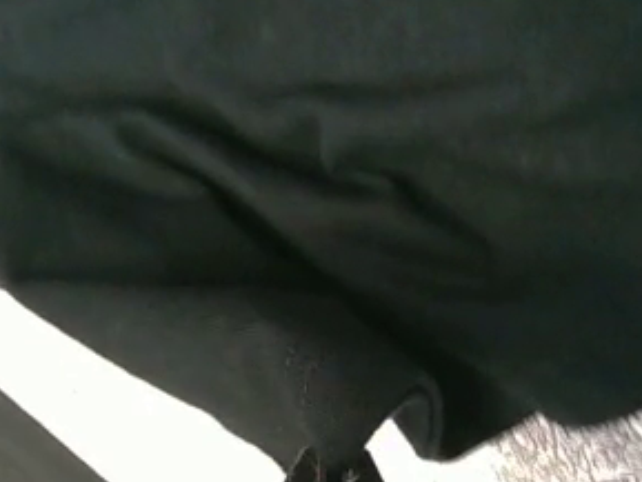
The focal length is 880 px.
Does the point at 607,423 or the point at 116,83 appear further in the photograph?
the point at 116,83

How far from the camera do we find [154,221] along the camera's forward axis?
21.7 cm

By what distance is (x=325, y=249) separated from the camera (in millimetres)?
191

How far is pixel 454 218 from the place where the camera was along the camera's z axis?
6.83 inches

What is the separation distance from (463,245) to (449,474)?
77mm

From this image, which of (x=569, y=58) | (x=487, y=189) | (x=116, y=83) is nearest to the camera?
(x=569, y=58)

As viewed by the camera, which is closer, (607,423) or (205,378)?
(607,423)

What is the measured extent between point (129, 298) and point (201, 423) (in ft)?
0.31

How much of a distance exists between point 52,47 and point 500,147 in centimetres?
12.7

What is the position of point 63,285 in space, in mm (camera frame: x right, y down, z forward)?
(-66, 12, 228)

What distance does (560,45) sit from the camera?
5.76 inches

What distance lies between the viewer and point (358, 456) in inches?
5.42

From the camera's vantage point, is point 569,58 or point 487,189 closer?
point 569,58

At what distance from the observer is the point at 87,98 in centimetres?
22.9

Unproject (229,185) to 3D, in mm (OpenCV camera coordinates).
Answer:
(-20, -12, 202)

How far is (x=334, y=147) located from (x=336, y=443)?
2.58 inches

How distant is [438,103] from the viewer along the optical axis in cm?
16.5

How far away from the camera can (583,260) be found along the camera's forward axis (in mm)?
160

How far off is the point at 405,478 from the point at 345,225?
0.09 metres

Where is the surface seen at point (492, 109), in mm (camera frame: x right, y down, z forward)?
(31, -23, 159)

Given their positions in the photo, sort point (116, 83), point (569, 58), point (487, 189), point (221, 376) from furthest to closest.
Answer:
point (116, 83) → point (221, 376) → point (487, 189) → point (569, 58)

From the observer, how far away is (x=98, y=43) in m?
0.22
